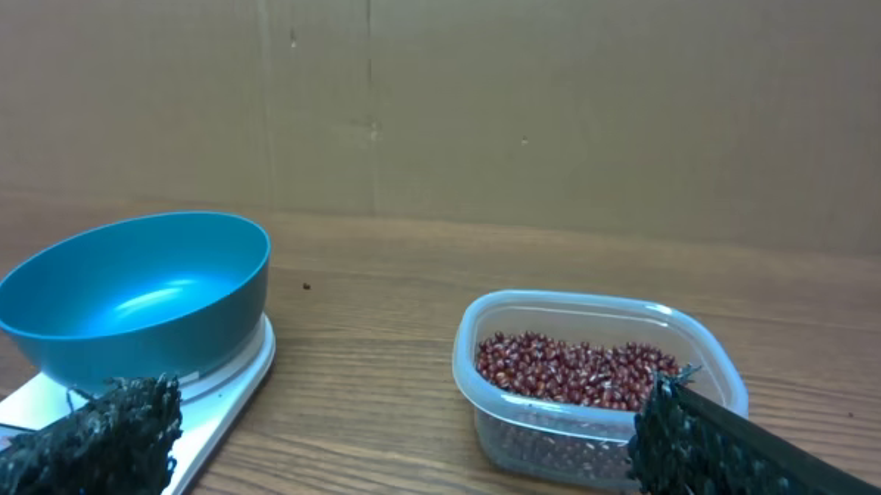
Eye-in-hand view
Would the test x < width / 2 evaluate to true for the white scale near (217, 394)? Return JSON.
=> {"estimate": "yes"}
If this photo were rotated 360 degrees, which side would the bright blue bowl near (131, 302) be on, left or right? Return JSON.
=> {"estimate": "left"}
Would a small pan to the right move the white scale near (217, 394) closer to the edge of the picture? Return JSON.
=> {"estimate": "yes"}
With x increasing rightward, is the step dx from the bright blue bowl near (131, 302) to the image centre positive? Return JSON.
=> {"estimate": "yes"}
